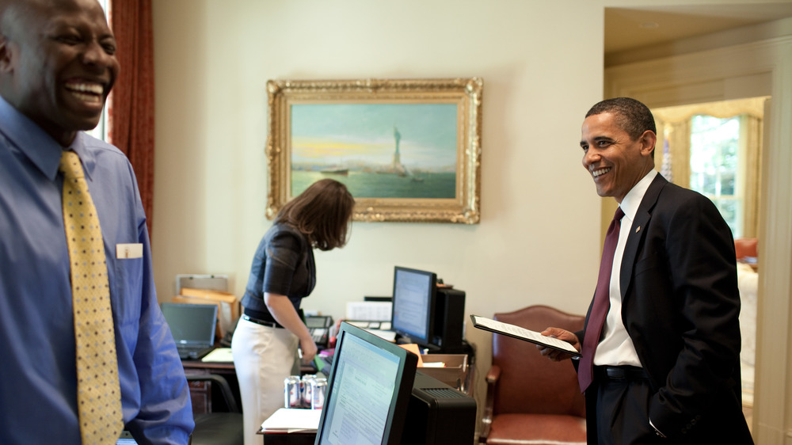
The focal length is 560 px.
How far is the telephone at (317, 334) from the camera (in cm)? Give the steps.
Opposite edges: (320, 315), (320, 349)
Physical size across the view ~ 21.4 cm
Size in the image = 349 - 315 = 34 px
Depth = focal length * physical size / size in the image = 560 * 21.4 / 34 = 352.5 cm
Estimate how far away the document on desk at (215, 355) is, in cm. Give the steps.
Opposite edges: (201, 359), (233, 358)
Physical size across the view ~ 18.7 cm
Size in the image = sqrt((233 - 201)**2 + (359 - 358)**2) = 32 px
Depth = focal length * physical size / size in the image = 560 * 18.7 / 32 = 327.2 cm
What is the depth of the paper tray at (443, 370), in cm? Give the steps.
Opposite edges: (418, 371), (468, 371)
Physical size across the view ~ 19.8 cm
Size in the image = 468 - 418 = 50 px
Depth = focal length * physical size / size in the image = 560 * 19.8 / 50 = 221.8 cm
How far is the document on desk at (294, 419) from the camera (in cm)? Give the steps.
Opposite edges: (262, 422), (319, 422)
Physical size across the view ~ 19.9 cm
Size in the image = 319 - 262 = 57 px
Depth = focal length * physical size / size in the image = 560 * 19.9 / 57 = 195.5 cm
